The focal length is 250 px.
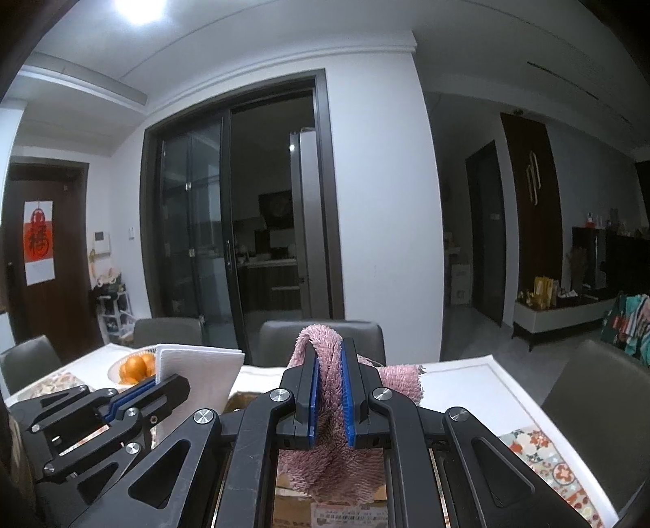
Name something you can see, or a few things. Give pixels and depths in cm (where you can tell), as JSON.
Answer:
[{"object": "fluffy pink towel", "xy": [328, 467], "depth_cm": 9.2}, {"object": "box", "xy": [325, 511]}]

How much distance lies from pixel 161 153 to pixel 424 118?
1962 millimetres

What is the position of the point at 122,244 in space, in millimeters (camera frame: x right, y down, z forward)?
(-1777, -305, 1603)

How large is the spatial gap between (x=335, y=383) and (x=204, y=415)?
61 mm

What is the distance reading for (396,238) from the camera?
4.352 feet

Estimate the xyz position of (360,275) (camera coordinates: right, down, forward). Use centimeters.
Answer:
(17.9, -2.1, 138.7)

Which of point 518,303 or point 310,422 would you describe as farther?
point 518,303

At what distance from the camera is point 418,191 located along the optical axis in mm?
1265

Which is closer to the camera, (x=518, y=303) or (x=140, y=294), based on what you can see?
(x=140, y=294)

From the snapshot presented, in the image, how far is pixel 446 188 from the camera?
312.6 centimetres

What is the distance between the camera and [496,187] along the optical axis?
2.20 meters

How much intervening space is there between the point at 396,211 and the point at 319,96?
0.86 metres

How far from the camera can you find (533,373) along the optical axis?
1.35 m

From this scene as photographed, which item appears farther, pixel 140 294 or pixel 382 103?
pixel 140 294

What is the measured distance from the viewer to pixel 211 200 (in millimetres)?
1556

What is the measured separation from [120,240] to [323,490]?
2.40 metres

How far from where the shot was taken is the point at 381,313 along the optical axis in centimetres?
140.6

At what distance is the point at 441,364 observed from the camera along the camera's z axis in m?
0.57
